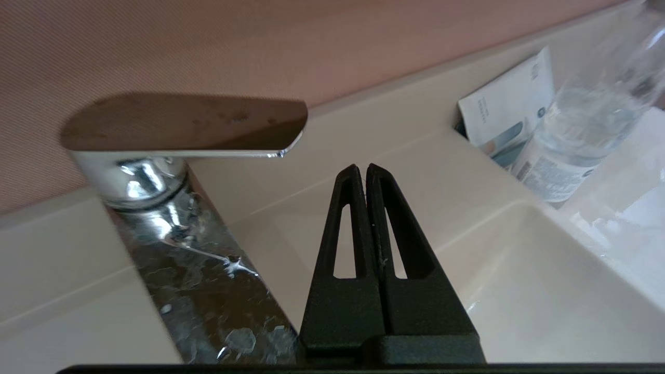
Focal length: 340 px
[INFO] estimated 3D distance, the surface at (x=357, y=139) to the surface at (x=220, y=66): 0.146 m
[INFO] farther from camera (the surface at (x=532, y=154) vs the surface at (x=33, y=59)): the surface at (x=532, y=154)
[INFO] the surface at (x=296, y=299) z distance from camera: 0.274 m
